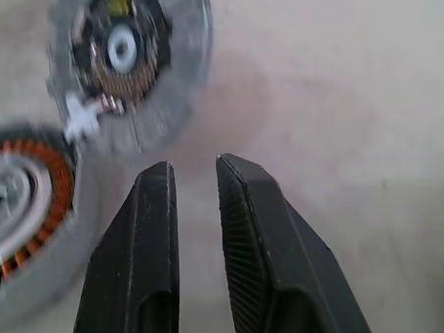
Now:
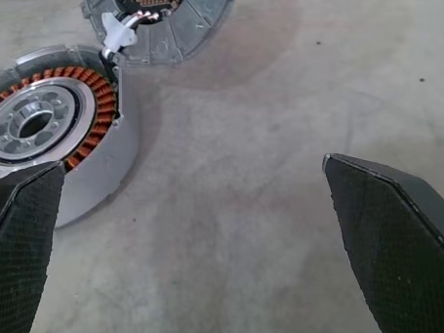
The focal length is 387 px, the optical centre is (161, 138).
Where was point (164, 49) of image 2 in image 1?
[126, 142]
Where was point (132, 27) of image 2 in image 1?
[95, 114]
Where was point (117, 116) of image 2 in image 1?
[71, 209]
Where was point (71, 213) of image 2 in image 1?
[14, 312]
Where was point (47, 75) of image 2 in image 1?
[6, 147]
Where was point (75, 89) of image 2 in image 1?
[33, 171]
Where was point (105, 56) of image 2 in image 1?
[67, 138]
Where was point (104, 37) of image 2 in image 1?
[67, 119]
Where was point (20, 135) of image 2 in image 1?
out of view
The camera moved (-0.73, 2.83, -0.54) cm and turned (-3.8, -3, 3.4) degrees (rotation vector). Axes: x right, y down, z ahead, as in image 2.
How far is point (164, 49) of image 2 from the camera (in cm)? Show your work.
In image 1: (126, 142)
Lens distortion: small
Corrected for the turn = (126, 142) rotated by (3.8, 3, -3.4) degrees = (146, 118)
Disparity in y = 118 - 49 = 69 px
Pixels from centre = 118 - 138 = -20 px
Depth = (focal length * move down - pixels from centre * move ahead) / disparity = (387 * 2.83 - (-20) * (-0.54)) / 69 = (1095.21 - 10.8) / 69 = 1084.41 / 69 = 15.7 cm
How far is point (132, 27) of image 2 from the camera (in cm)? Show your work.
In image 1: (95, 114)
Lens distortion: small
Corrected for the turn = (95, 114) rotated by (3.8, 3, -3.4) degrees = (113, 92)
Disparity in y = 92 - 27 = 65 px
Pixels from centre = 92 - 138 = -46 px
Depth = (focal length * move down - pixels from centre * move ahead) / disparity = (387 * 2.83 - (-46) * (-0.54)) / 65 = (1095.21 - 24.84) / 65 = 1070.37 / 65 = 16.5 cm
